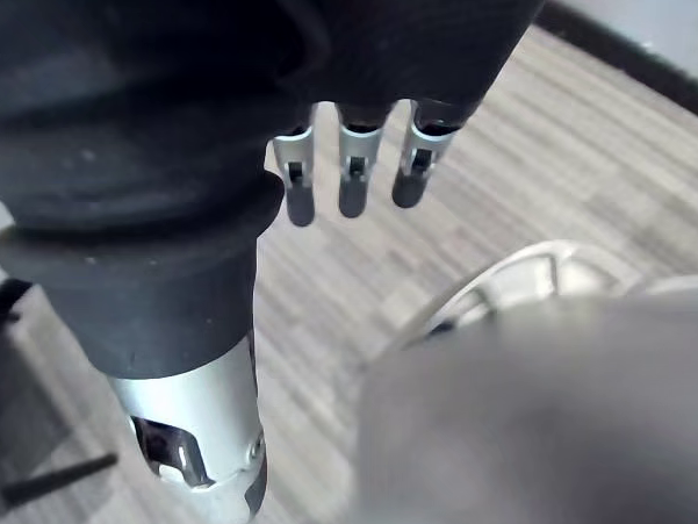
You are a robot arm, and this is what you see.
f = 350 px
the surface at 537,202 range from camera	63.3 centimeters
lens-to-surface at 222,393 distance	7.4 centimeters
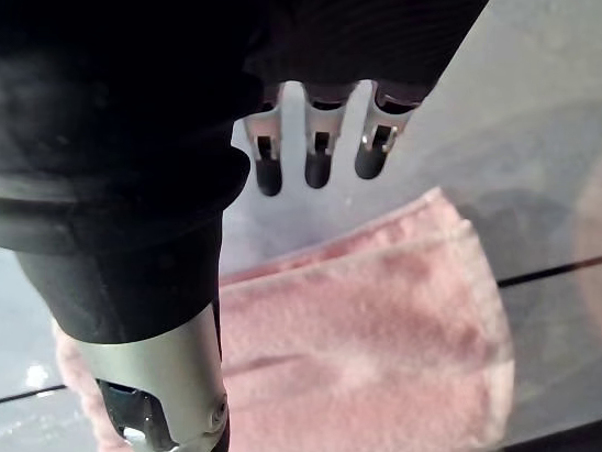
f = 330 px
the surface at 423,338 range from camera	29.3 centimeters
lens-to-surface at 531,179 distance	33.2 centimeters
